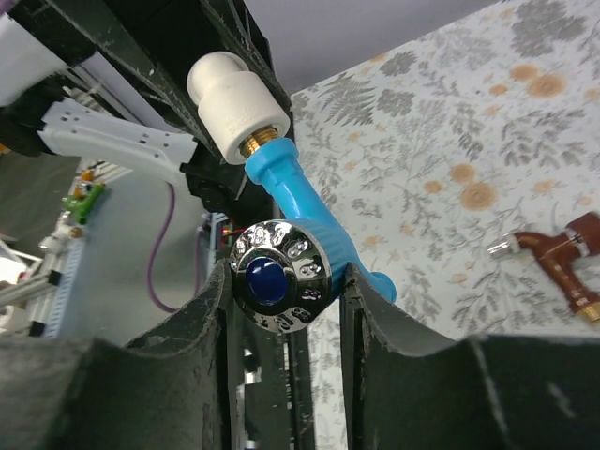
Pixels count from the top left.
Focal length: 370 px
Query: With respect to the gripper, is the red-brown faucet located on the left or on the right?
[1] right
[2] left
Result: [1] right
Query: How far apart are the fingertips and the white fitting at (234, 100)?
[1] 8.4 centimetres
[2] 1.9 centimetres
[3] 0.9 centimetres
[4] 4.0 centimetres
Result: [1] 8.4 centimetres
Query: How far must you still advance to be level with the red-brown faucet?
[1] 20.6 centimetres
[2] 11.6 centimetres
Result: [2] 11.6 centimetres
